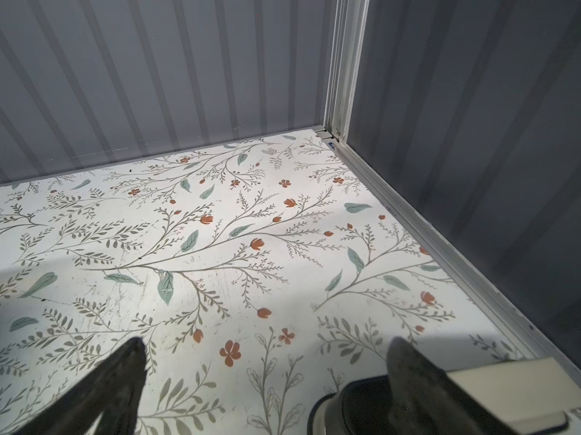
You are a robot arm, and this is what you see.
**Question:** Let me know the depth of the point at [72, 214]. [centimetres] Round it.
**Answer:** 29 cm

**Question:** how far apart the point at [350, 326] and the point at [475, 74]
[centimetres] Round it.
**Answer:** 26 cm

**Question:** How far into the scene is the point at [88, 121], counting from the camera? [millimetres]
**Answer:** 360 mm

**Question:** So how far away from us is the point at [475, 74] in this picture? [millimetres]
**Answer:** 257 mm

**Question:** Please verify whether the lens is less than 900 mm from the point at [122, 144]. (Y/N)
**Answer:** Y

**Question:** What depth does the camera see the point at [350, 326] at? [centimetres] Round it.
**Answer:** 21 cm

